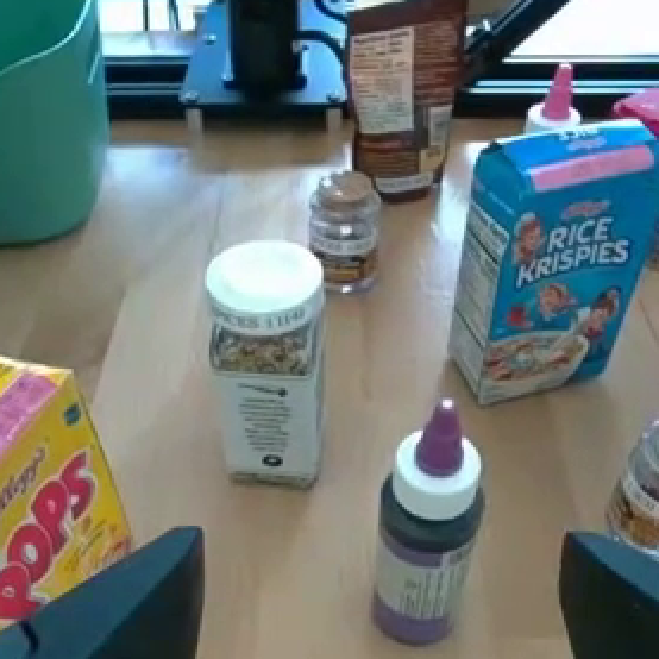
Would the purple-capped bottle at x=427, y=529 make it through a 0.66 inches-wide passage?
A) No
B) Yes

A

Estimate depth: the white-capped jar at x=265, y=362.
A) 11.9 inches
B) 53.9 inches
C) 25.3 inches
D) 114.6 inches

A

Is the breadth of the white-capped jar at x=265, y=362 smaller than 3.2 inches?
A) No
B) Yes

B

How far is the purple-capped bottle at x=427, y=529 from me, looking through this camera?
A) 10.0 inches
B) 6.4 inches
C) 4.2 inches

A

